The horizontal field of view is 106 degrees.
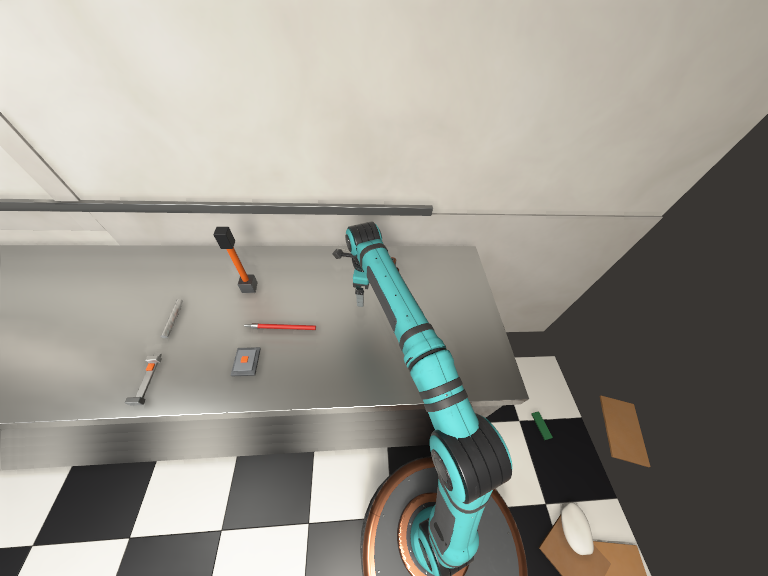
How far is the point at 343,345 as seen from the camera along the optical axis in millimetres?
958

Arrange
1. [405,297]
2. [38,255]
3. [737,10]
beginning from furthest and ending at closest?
1. [38,255]
2. [737,10]
3. [405,297]

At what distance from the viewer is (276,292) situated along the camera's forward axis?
106.7cm

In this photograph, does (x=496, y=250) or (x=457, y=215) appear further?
(x=496, y=250)

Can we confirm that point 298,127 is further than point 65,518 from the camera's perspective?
No

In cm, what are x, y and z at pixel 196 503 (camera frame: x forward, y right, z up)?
(140.5, -90.9, -104.5)

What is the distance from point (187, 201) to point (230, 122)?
385 mm

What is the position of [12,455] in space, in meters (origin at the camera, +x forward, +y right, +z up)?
(1.172, -1.502, -0.677)

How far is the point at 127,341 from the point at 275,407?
1.766 feet

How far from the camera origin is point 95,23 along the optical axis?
685mm

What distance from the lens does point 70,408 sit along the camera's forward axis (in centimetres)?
79.3

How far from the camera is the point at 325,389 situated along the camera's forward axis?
86.8cm

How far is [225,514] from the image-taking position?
1387 millimetres

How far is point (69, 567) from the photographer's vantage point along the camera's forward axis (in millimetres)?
1248

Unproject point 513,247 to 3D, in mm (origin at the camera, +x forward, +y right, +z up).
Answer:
(1381, 617, 193)

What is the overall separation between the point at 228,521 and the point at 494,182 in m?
1.919

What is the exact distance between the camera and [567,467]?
1601 mm

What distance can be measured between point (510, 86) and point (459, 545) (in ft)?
3.984

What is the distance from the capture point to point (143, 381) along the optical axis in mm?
841

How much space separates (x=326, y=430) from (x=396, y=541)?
1.480ft

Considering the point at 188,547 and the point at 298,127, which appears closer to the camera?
the point at 298,127

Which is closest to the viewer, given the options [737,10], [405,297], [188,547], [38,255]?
[405,297]

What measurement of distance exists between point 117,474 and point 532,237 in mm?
2337
